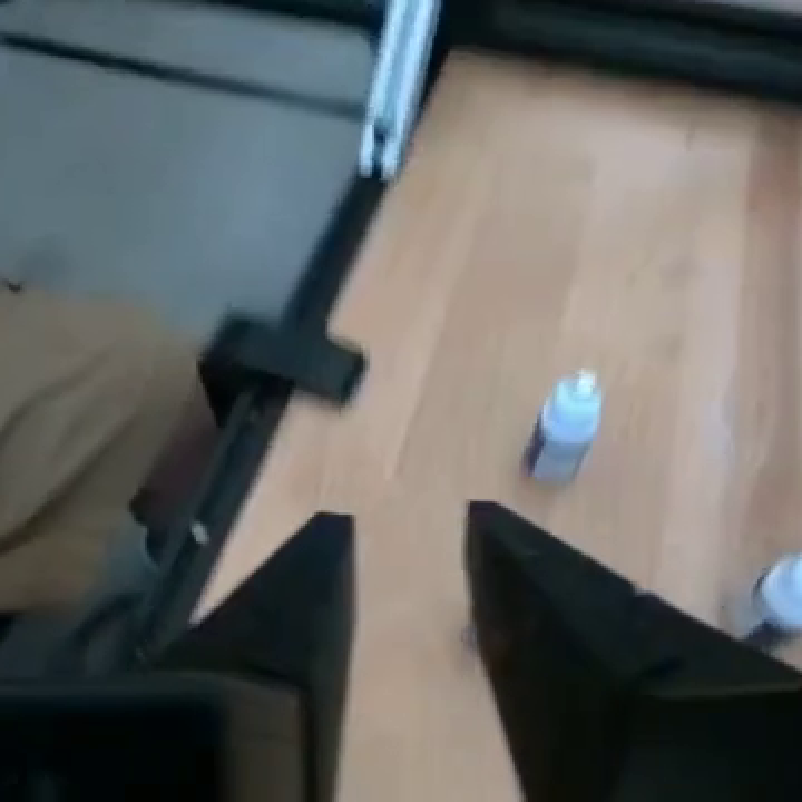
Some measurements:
Operator: Looking at the image, does the small white-capped bottle @ x=569, y=422 sit to the right of the end effector?
Robot: Yes.
Operator: how far forward along the tool axis is the small white-capped bottle @ x=569, y=422 relative to the finger tips
Roughly is fine. Don't use digits.
Robot: Twelve centimetres.
